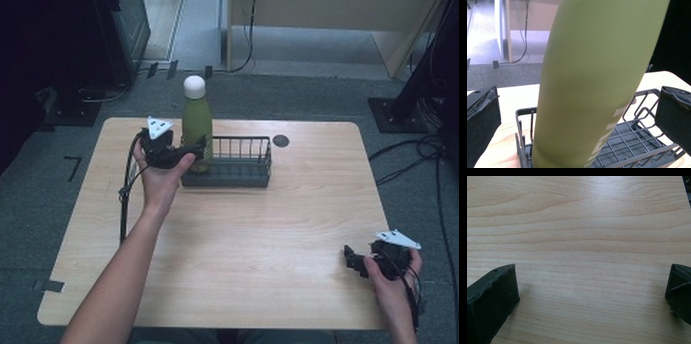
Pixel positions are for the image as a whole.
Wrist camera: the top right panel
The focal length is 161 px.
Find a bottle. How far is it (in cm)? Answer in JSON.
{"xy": [589, 85], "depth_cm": 8.7}
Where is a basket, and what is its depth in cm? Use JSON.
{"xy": [630, 144], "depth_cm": 24.8}
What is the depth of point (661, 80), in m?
0.498
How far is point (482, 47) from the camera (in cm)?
173.3
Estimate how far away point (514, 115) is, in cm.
31.2
